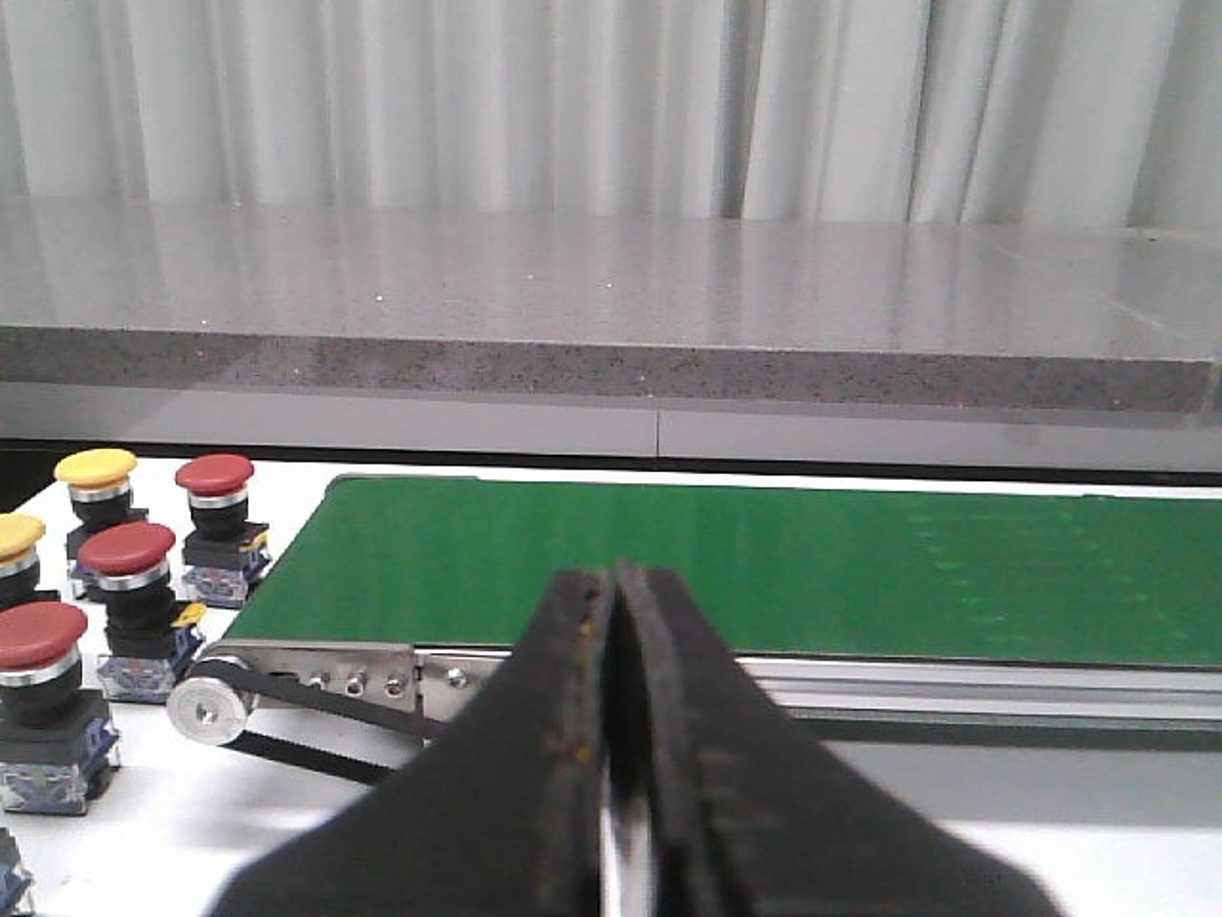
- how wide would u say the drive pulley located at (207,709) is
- 2.8 centimeters or so.
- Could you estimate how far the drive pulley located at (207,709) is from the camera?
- I'd say 32.9 centimeters.
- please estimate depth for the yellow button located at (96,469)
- That's 47.9 centimeters.
